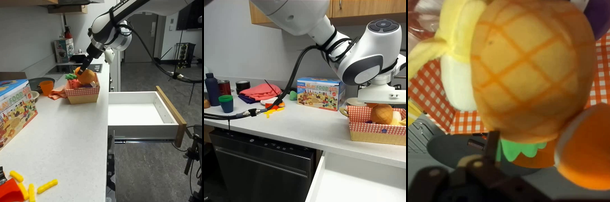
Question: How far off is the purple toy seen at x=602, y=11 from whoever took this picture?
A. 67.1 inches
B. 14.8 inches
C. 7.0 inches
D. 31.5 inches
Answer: C. 7.0 inches

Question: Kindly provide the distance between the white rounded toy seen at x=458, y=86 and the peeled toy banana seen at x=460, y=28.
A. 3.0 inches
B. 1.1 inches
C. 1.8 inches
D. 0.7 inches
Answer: C. 1.8 inches

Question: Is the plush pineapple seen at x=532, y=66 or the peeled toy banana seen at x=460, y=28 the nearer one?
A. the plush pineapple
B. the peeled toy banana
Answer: A. the plush pineapple

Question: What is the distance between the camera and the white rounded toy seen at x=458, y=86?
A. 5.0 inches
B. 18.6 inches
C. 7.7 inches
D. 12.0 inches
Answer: C. 7.7 inches

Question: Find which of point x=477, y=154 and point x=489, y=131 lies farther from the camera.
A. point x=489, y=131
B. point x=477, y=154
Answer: B. point x=477, y=154

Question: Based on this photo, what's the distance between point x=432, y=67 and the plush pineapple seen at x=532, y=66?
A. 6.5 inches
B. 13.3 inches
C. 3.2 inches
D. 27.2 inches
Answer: A. 6.5 inches

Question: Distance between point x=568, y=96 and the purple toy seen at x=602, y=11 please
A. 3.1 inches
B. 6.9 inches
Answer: A. 3.1 inches

